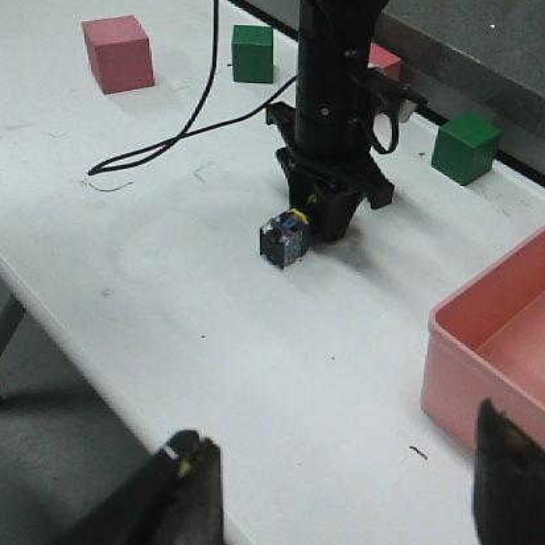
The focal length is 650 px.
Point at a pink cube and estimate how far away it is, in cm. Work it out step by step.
Location: (116, 40)
Endpoints: (89, 59), (149, 48)
Size in the image = √((149 - 89)² + (59 - 48)²) = 61 px
Physical size ≈ 6.5 cm
Distance from the camera = focal length × physical size / size in the image = 650 × 6.5 / 61 = 69.3 cm
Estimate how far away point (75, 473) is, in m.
1.208
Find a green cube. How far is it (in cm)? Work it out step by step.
Location: (469, 139)
Endpoints: (449, 176), (480, 119)
Size in the image = √((480 - 449)² + (176 - 119)²) = 65 px
Physical size ≈ 6.5 cm
Distance from the camera = focal length × physical size / size in the image = 650 × 6.5 / 65 = 65.0 cm
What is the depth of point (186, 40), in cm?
83.8
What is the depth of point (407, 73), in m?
0.755
